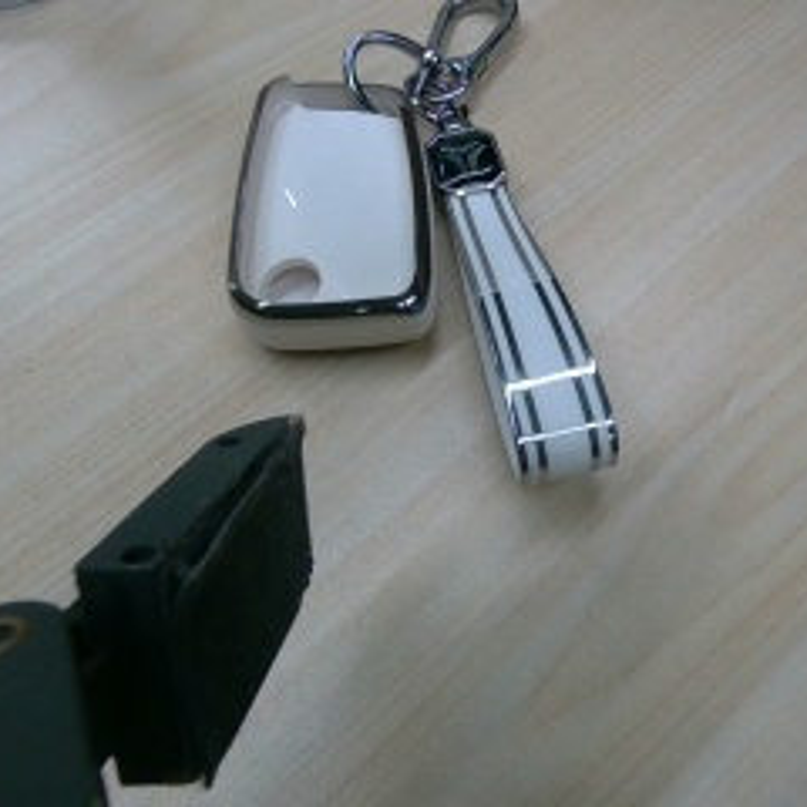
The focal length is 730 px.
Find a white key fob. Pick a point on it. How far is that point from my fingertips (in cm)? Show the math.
Where the fingertips would meet: at (577, 452), depth ~ 11.4 cm
White key fob: at (327, 260), depth ~ 14.5 cm
Forward = object depth - fingertip depth = 14.5 - 11.4 = 3.1 cm
Right of the fingertips ~ -4.7 cm
Down from the fingertips ~ -3.6 cm
Straight-line distance = sqrt(forward**2 + right**2 + down**2) = sqrt(3.1**2 + (-4.7)**2 + (-3.6)**2) = 6.7 cm
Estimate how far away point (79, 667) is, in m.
0.063
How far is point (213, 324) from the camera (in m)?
0.154
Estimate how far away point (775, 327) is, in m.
0.156
